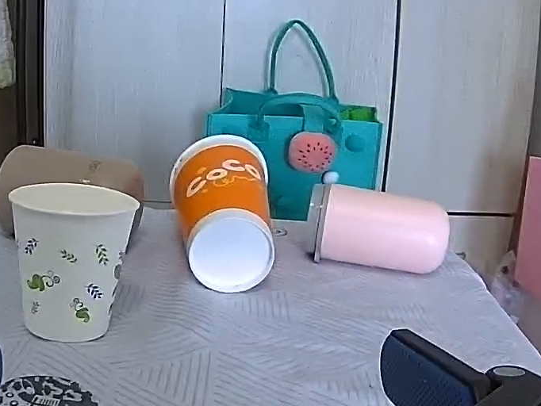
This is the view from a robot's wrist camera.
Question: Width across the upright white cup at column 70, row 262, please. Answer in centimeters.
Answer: It measures about 6.0 centimeters.

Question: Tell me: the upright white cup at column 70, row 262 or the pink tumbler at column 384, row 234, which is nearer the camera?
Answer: the upright white cup

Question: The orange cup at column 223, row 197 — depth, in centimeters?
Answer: Around 42.3 centimeters.

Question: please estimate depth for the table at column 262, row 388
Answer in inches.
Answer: That's 11.9 inches.

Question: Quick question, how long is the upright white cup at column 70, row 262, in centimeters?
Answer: That's around 9.9 centimeters.

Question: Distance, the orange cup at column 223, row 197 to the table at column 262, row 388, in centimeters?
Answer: ~15.9 centimeters

